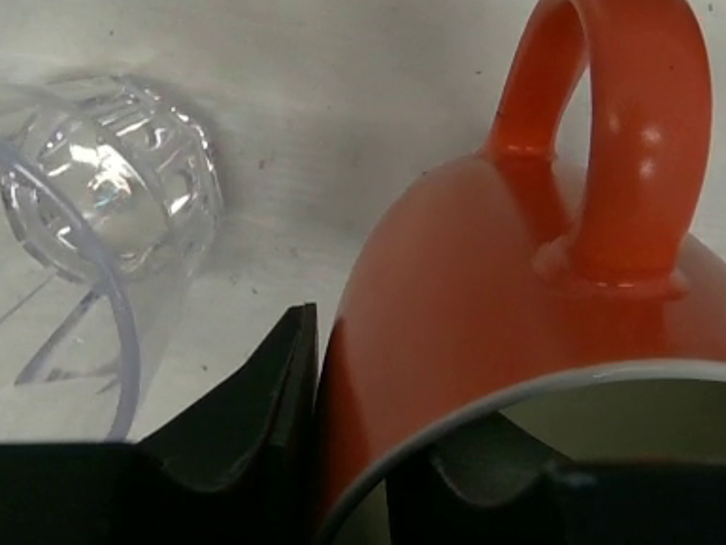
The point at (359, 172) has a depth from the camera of 7.8 in.
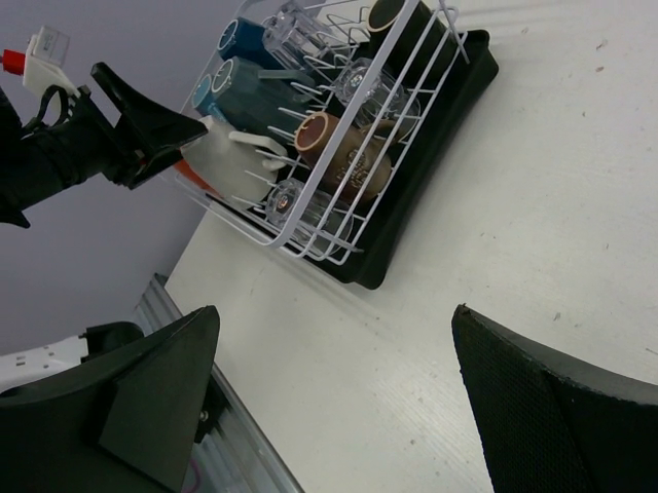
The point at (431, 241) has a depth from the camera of 16.1 in.
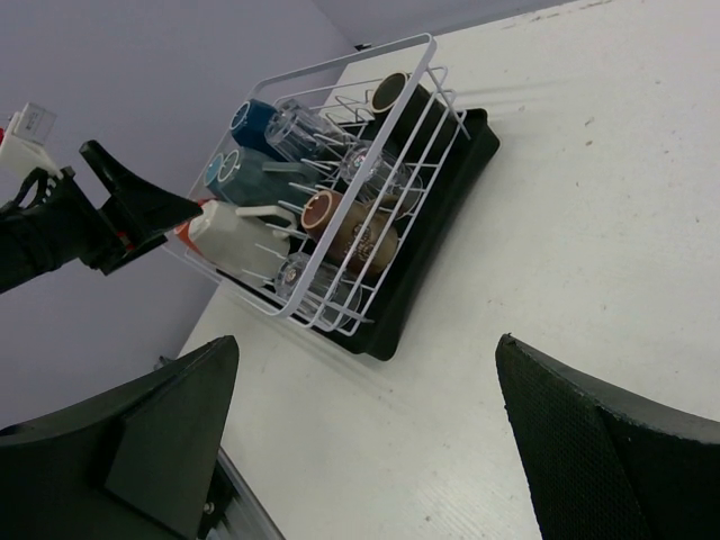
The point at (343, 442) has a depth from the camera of 17.9 in.
